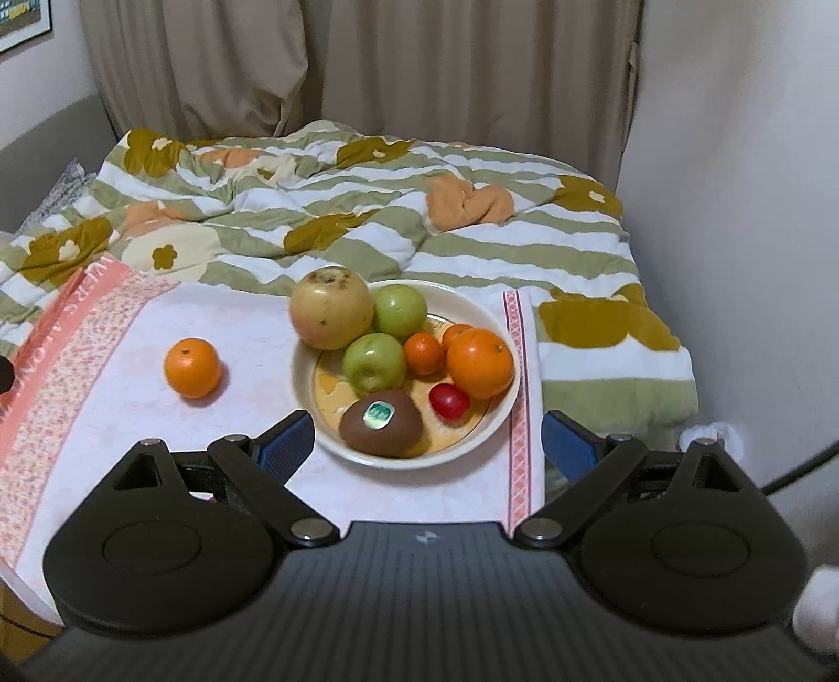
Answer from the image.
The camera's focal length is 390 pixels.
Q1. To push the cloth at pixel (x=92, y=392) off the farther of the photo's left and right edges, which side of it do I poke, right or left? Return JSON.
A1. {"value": "left"}

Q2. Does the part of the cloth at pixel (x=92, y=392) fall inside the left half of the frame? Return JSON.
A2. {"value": "yes"}

